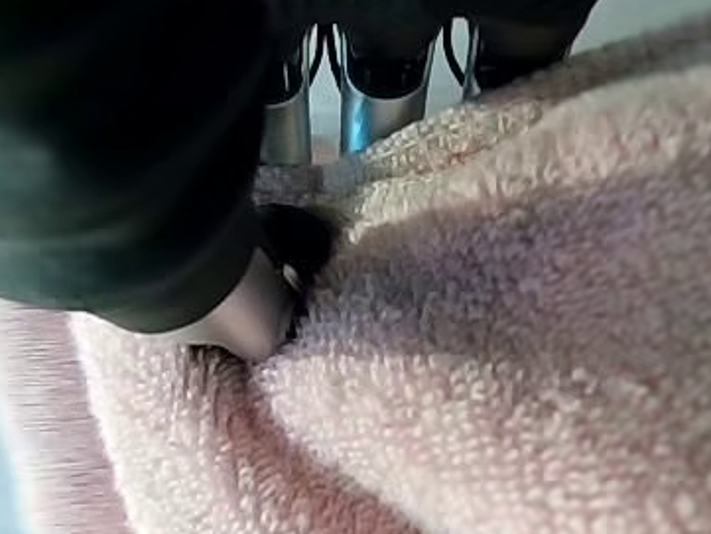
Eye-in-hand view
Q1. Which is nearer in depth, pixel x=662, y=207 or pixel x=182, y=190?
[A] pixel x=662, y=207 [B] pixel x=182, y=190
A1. [B]

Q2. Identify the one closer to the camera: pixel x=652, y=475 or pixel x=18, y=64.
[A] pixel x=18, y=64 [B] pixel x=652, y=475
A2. [A]

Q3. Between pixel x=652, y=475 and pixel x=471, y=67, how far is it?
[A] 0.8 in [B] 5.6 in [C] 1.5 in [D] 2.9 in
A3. [D]

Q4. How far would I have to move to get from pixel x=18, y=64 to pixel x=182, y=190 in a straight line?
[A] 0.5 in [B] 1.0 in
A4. [B]

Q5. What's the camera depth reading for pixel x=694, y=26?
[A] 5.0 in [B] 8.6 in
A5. [A]

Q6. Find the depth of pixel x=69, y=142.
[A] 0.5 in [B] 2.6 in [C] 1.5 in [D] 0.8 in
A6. [B]

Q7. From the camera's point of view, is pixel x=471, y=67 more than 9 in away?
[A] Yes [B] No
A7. [B]

